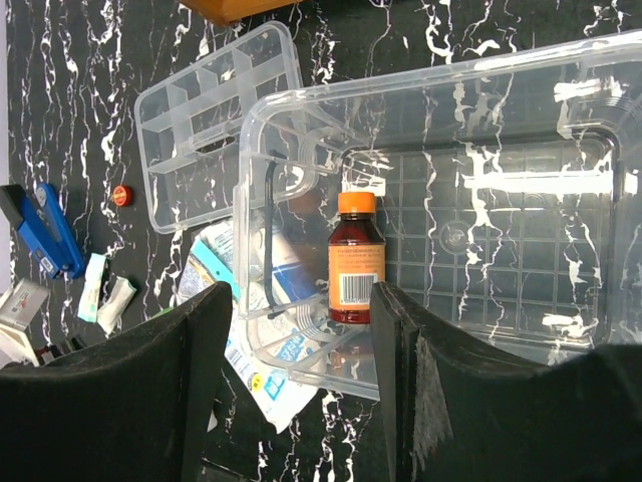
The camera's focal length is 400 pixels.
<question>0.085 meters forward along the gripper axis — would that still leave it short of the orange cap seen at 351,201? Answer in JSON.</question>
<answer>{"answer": true}</answer>
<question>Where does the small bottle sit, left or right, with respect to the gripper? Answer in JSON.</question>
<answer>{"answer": "right"}</answer>
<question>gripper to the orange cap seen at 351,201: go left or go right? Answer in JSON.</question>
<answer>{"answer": "right"}</answer>
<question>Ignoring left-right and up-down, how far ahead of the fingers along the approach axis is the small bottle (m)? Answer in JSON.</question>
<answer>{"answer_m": 0.101}</answer>
